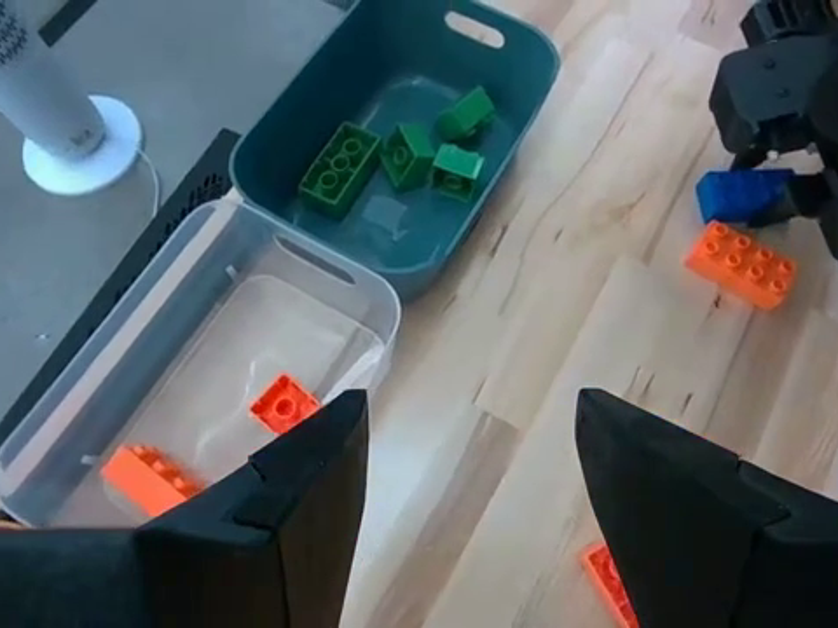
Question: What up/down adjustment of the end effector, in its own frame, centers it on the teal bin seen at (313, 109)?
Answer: The up/down offset of the teal bin seen at (313, 109) from the tool axis, in gripper coordinates, is 0.059 meters up.

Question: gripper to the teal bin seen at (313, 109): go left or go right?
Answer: I'd say left.

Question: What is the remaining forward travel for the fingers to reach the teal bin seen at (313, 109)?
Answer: The teal bin seen at (313, 109) is 0.317 meters ahead.

